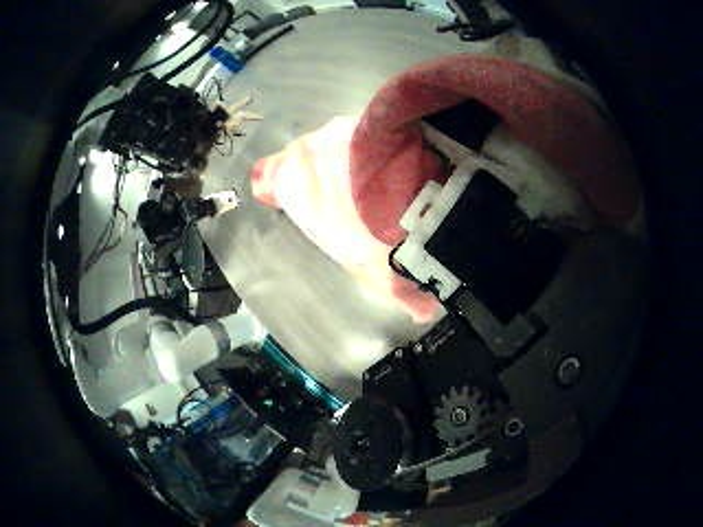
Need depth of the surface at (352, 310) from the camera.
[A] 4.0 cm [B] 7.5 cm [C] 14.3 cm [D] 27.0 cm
[D]
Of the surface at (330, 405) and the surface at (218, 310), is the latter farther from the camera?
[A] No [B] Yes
[B]
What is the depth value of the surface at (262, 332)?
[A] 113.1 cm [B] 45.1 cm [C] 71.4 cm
[B]
